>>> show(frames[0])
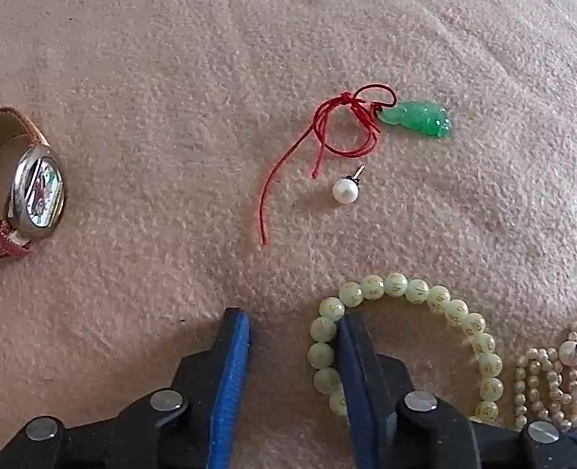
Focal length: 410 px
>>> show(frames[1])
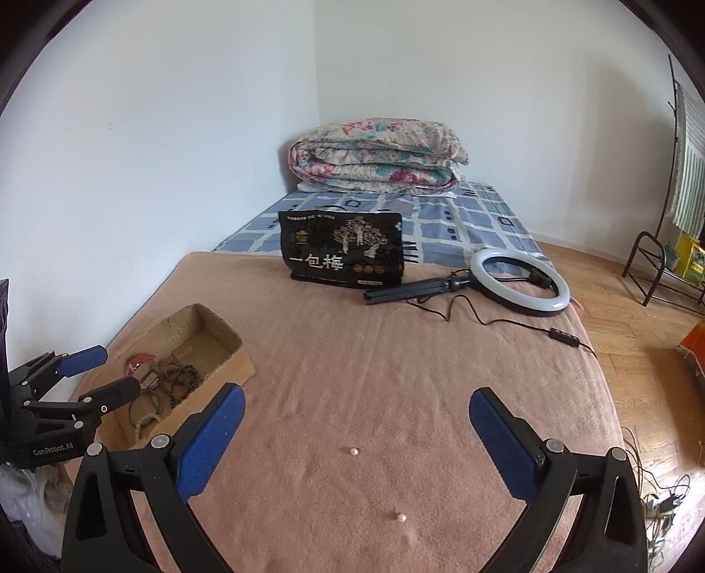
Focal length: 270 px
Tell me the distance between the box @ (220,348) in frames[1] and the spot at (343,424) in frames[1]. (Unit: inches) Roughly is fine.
9 inches

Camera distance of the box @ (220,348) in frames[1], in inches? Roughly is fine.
16 inches

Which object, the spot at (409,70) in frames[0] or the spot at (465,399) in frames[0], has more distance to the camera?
The spot at (409,70) in frames[0]

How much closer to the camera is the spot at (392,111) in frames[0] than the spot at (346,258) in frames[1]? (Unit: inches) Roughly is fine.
13 inches

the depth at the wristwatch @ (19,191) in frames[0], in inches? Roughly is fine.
4 inches

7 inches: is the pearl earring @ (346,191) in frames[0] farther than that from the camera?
No

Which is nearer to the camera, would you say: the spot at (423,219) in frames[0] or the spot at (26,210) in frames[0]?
The spot at (26,210) in frames[0]

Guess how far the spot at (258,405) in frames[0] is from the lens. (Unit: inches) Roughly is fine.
4 inches

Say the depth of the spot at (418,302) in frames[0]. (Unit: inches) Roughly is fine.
5 inches

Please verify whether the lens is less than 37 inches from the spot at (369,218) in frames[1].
Yes

